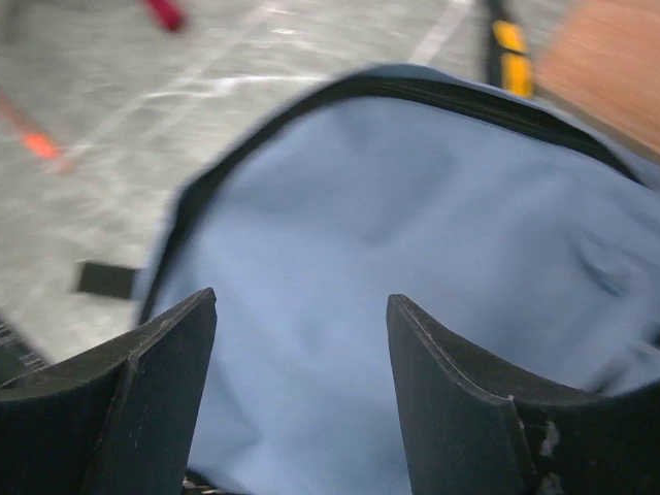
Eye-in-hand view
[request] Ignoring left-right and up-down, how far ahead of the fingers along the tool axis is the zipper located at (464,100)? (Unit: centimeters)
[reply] 13.0
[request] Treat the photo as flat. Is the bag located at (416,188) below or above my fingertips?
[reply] Above.
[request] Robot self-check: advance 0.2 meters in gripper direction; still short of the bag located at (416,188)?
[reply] No.
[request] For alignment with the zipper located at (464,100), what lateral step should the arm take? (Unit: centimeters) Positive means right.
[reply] 8.4
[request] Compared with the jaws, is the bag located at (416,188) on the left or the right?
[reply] right
